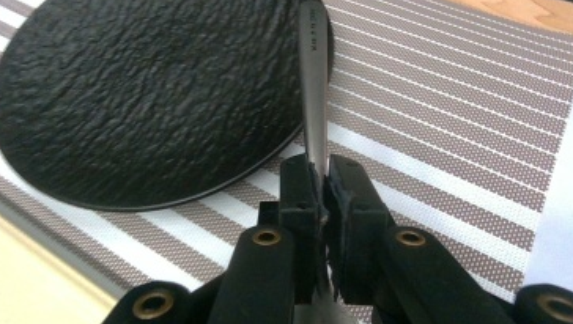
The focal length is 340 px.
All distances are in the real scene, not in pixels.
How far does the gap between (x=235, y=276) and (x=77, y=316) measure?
146 mm

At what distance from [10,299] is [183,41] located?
17.6 centimetres

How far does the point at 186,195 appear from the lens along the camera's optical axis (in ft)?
0.537

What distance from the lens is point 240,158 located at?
174 millimetres

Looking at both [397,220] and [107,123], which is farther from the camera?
[107,123]

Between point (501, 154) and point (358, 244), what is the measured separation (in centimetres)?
15.7

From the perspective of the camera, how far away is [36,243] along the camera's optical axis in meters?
0.170

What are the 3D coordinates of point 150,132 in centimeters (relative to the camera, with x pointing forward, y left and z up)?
(19.8, 7.9, 1.7)

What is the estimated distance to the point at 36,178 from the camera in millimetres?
173

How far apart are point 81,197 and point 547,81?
27.5cm

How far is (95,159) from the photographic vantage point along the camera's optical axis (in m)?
0.187

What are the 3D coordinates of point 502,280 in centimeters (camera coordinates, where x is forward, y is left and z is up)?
(16.1, -10.3, -5.6)

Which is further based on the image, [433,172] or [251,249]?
[433,172]

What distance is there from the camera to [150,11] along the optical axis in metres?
0.242

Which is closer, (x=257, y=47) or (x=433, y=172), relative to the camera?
(x=433, y=172)

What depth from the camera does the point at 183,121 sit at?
20.0cm

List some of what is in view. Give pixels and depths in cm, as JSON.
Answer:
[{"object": "round black plate", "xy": [147, 88], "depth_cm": 21.5}, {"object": "striped placemat", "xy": [441, 110], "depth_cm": 20.6}]

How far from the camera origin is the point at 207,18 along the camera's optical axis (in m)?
0.237
